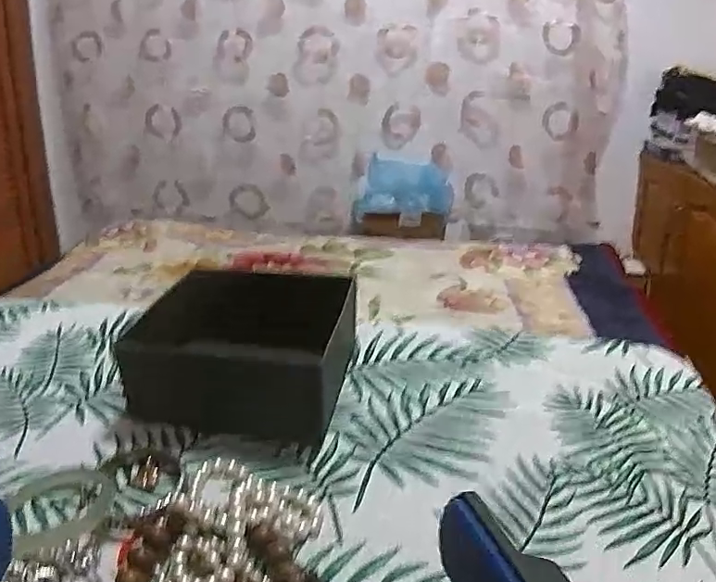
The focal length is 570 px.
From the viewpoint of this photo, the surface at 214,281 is 42.3 centimeters away.
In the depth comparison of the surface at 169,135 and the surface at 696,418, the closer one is the surface at 696,418.
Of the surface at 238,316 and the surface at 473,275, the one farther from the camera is the surface at 473,275.
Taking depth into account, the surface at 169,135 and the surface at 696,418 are 223.1 centimeters apart.
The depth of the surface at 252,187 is 227.4 centimeters.
